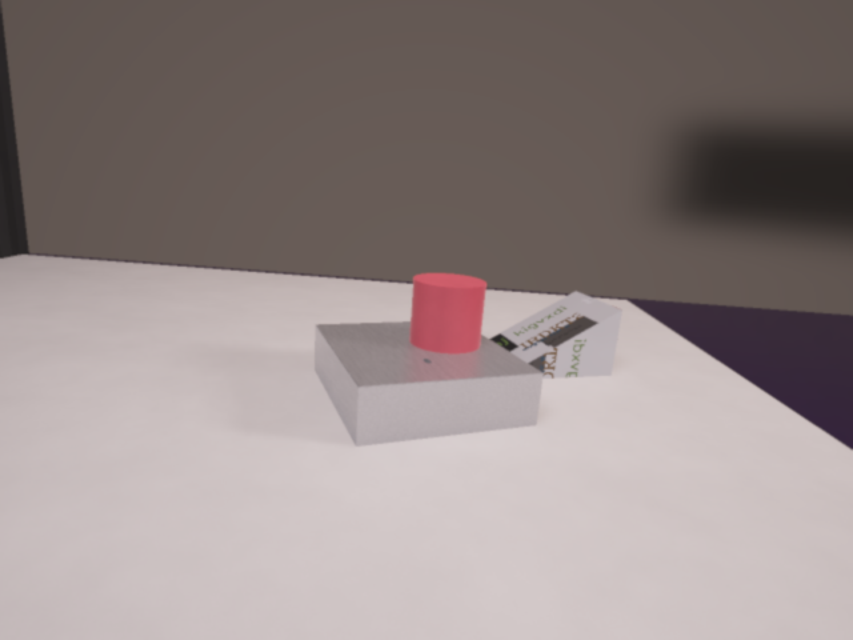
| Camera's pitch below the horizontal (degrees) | 15 |
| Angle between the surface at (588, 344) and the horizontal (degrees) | 90 |
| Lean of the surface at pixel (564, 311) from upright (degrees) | 62 |
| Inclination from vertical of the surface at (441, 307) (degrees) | 0 |
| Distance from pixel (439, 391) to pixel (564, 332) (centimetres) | 16.8 |
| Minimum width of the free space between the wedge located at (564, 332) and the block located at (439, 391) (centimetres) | 1.2 |
